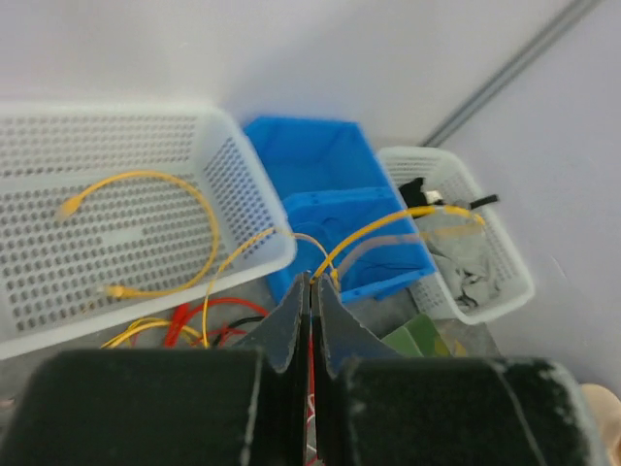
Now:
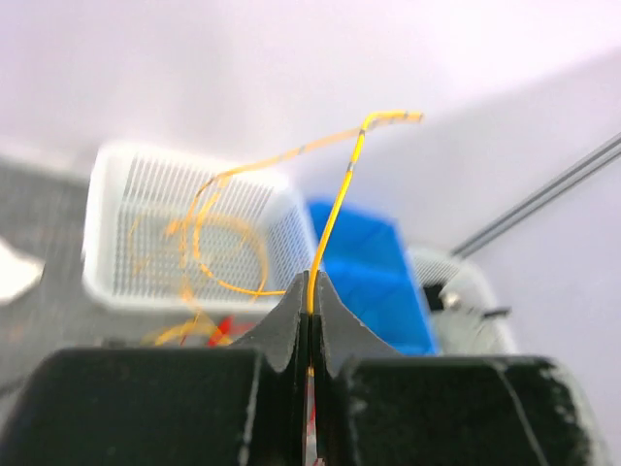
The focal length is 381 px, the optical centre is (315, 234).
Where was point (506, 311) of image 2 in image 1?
[494, 200]
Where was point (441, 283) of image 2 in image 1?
[419, 179]
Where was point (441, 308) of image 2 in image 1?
[425, 205]
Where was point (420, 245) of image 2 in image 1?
[388, 142]
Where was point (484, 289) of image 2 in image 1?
[467, 178]
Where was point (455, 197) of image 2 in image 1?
[424, 78]
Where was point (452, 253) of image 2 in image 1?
[424, 143]
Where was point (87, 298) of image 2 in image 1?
out of view
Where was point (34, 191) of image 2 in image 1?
out of view
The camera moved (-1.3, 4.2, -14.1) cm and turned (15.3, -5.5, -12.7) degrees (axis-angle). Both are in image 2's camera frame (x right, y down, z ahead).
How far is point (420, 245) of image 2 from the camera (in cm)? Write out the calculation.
Same point in image 1: (388, 142)
Lens distortion: small
With the camera's turn undone = (388, 142) rotated by (-15.3, 5.5, 12.7) degrees = (432, 266)
Parallax in y = 266 - 245 = 21 px
Pixels from centre = 266 - 234 = 32 px
Depth = (focal length * move down - pixels from centre * move ahead) / parallax = (381 * 4.2 - 32 * (-14.1)) / 21 = (1600.2 - (-451.2)) / 21 = 2051.4 / 21 = 97.7 cm
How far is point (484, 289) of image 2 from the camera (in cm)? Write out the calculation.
Same point in image 1: (467, 178)
Lens distortion: small
With the camera's turn undone = (467, 178) rotated by (-15.3, 5.5, 12.7) degrees = (510, 320)
Parallax in y = 320 - 289 = 31 px
Pixels from centre = 320 - 234 = 86 px
Depth = (focal length * move down - pixels from centre * move ahead) / parallax = (381 * 4.2 - 86 * (-14.1)) / 31 = (1600.2 - (-1212.6)) / 31 = 2812.8 / 31 = 90.7 cm
